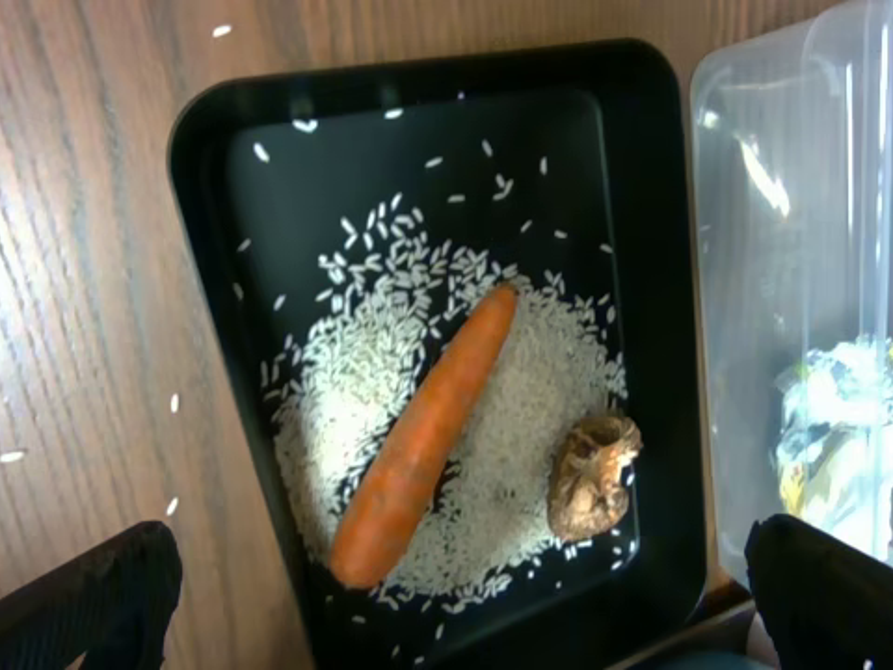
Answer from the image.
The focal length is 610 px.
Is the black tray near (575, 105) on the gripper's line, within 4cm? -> no
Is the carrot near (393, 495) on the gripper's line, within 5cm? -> no
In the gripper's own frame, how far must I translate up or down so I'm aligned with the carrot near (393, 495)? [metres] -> down by 0.087m
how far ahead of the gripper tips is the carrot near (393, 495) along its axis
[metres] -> 0.113m
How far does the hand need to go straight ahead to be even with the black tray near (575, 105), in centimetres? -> 20.5cm
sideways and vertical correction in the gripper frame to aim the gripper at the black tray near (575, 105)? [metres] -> right by 0.047m / up by 0.047m
